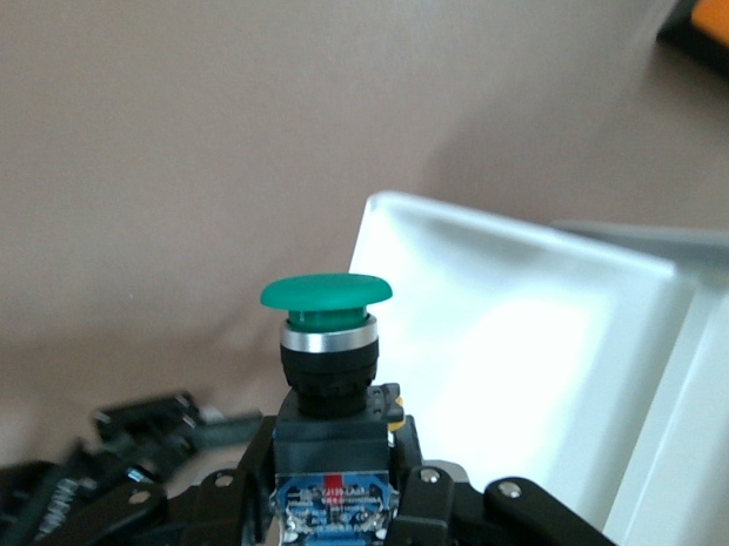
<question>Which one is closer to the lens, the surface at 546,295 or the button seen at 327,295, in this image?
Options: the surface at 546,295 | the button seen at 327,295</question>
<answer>the button seen at 327,295</answer>
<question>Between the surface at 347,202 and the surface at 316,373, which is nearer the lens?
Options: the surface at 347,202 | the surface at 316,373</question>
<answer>the surface at 316,373</answer>
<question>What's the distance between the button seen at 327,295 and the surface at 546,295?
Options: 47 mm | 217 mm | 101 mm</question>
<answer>217 mm</answer>
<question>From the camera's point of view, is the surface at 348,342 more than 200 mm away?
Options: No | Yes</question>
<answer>No</answer>
